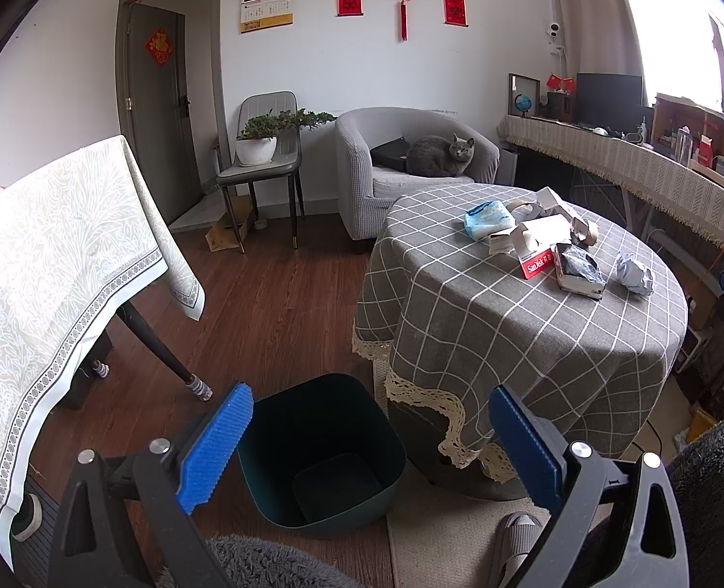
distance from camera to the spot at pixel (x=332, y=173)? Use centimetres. 169.2
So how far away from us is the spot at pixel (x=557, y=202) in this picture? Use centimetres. 32.5
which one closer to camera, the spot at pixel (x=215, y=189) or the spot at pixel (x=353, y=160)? spot at pixel (x=353, y=160)
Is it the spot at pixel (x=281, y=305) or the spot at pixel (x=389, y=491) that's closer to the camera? spot at pixel (x=389, y=491)
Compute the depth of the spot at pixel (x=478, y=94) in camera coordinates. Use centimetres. 142.0
